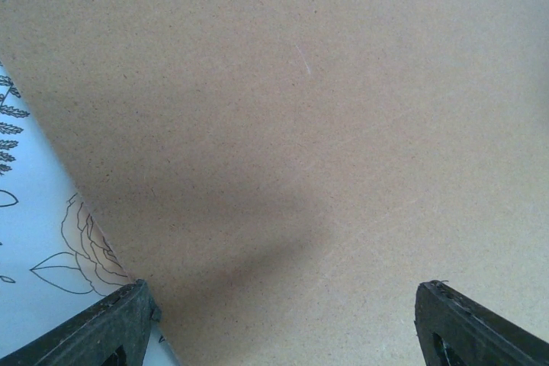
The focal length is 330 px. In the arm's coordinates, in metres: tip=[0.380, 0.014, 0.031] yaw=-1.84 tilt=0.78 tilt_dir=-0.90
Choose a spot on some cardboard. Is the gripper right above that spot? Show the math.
Cardboard: pixel (325, 152)
Spot straight below the gripper: (255, 292)
Gap right in the picture ≈ 0.029 m
Gap up in the picture ≈ 0.052 m
Picture right, in the arm's axes = (cos(yaw), sin(yaw)) = (cos(-1.84), sin(-1.84)) = (-0.266, -0.964)
Picture up, in the arm's axes = (-sin(yaw), cos(yaw)) = (0.964, -0.266)
Move = gap right * picture right + gap up * picture up = 0.029 * (-0.266, -0.964) + 0.052 * (0.964, -0.266) = (0.042, -0.042) m
New position = tip + move = (0.380, 0.014) + (0.042, -0.042) = (0.422, -0.028) m
Length of the move = sqrt(0.042^2 + (-0.042)^2) = 0.059 m
Lined up (within 0.02 m)? 0.059 >= 0.02, so no
